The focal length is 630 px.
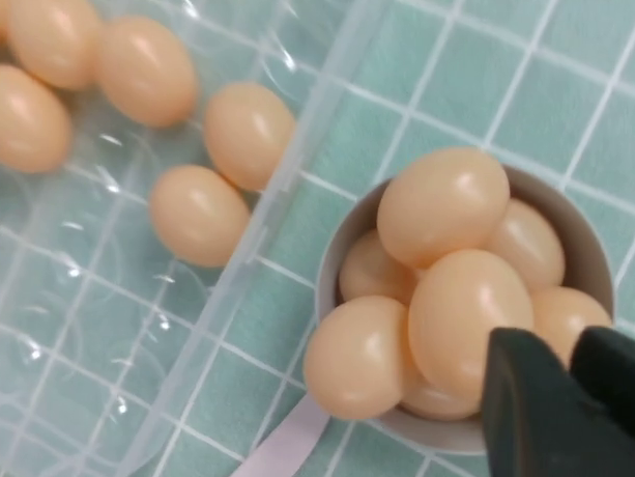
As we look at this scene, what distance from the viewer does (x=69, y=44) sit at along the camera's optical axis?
287mm

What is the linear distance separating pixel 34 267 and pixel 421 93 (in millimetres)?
218

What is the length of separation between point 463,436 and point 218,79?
0.203 m

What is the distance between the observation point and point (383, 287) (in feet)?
0.847

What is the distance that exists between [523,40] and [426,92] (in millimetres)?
49

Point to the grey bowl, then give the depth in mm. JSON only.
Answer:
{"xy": [336, 265], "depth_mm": 274}

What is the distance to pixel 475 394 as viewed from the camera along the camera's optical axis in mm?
207

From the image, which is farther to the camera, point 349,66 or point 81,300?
point 81,300

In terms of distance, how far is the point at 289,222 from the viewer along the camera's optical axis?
1.023 ft

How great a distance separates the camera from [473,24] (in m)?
0.295

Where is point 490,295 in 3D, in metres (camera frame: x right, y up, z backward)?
(0.056, -0.018, -0.204)

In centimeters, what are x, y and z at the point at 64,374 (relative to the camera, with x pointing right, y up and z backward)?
(-13.2, -7.1, -33.2)

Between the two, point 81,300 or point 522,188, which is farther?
point 81,300

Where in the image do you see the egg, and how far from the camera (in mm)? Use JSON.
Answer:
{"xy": [442, 205], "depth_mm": 224}

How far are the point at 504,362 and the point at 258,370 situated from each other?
225 mm

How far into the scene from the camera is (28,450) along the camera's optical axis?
0.338m

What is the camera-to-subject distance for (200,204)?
275 mm

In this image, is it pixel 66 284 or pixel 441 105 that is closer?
pixel 441 105

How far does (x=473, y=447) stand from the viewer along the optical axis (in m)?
0.264
